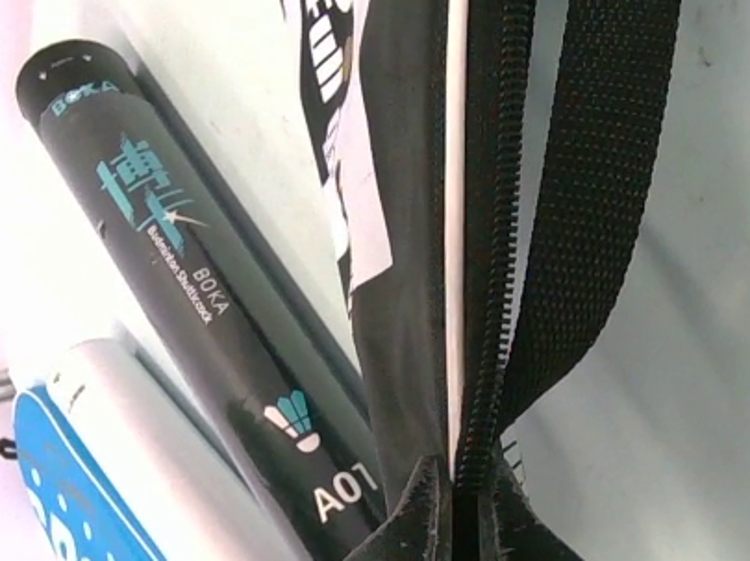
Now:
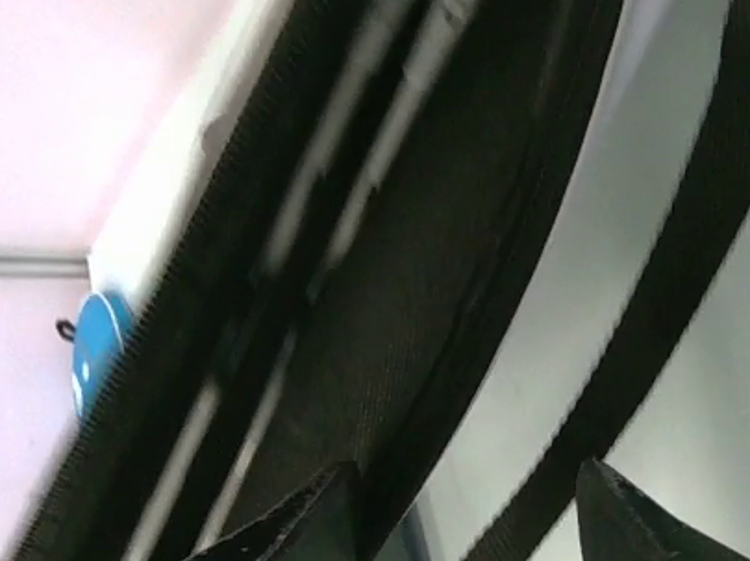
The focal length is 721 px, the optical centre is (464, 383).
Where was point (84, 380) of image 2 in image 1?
[37, 486]
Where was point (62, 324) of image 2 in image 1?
[1, 444]
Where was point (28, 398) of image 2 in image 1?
out of view
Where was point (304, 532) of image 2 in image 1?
on the gripper
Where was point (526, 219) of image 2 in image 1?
moved
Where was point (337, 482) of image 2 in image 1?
on the gripper
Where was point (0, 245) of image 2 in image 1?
out of view
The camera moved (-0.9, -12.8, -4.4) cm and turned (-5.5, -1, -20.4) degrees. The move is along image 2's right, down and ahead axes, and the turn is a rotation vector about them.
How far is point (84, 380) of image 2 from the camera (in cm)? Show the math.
Match in image 1: (37, 486)
Lens distortion: small
With the camera's turn undone = (37, 486) rotated by (5.5, 1, 20.4) degrees = (56, 266)
Shift in y = 266 - 380 = -114 px
Pixels from centre = 266 - 383 = -117 px
Depth = (focal length * move down - pixels from centre * move ahead) / shift = (721 * (-12.8) - (-117) * (-4.4)) / (-114) = (-9228.8 - 514.8) / (-114) = -9743.6 / (-114) = 85.5 cm
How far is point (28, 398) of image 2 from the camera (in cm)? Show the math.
Match in image 1: out of view, so can't triangulate
Estimated depth: about 90.5 cm
